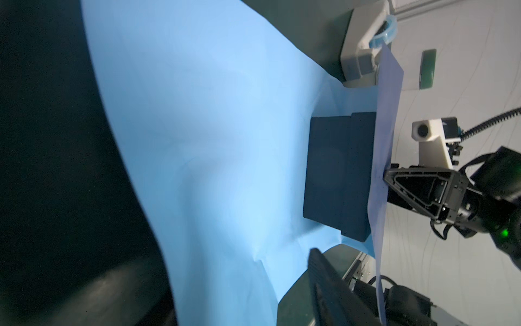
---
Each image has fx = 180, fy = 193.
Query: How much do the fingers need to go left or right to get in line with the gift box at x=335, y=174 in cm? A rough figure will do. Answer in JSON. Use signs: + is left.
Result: {"left_cm": -9}
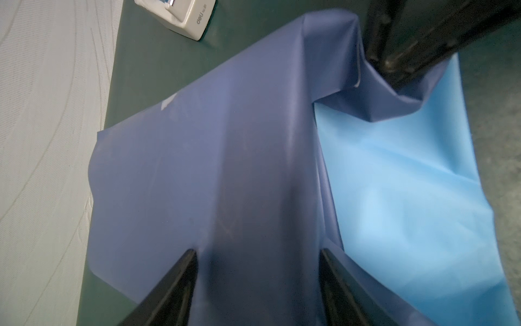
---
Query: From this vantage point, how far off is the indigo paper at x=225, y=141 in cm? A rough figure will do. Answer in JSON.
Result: {"value_cm": 9}
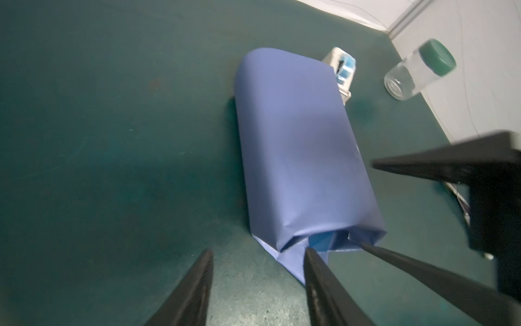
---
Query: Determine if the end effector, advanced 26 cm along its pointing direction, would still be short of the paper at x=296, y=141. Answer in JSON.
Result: {"value": false}
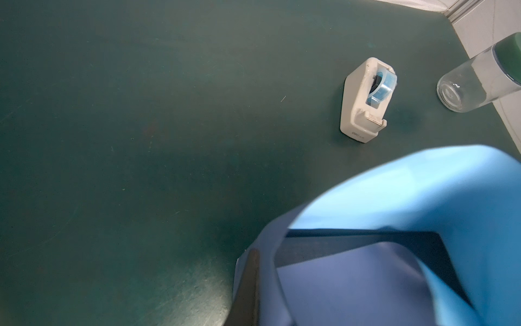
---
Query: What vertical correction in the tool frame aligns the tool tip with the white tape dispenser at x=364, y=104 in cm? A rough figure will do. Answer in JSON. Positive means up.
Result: {"up_cm": 3}
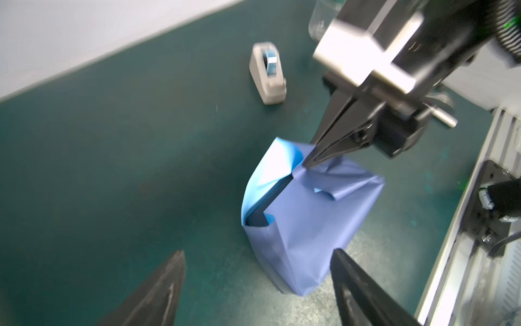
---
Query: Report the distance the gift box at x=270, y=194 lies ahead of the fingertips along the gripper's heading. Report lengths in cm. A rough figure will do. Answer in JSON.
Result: {"value_cm": 9}
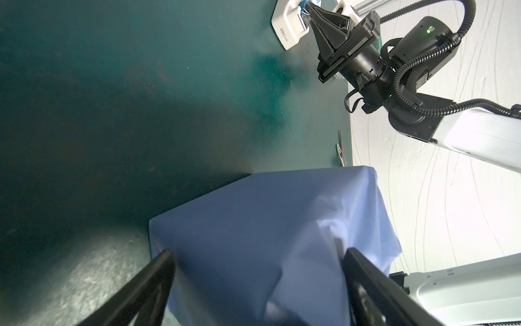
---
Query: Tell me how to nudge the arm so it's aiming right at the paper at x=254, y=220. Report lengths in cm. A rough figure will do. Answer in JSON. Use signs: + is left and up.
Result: {"left_cm": 0, "up_cm": 1}
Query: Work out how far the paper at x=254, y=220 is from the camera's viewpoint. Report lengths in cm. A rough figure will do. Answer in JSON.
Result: {"value_cm": 11}
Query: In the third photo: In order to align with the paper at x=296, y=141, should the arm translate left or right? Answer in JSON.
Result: {"value": "right"}
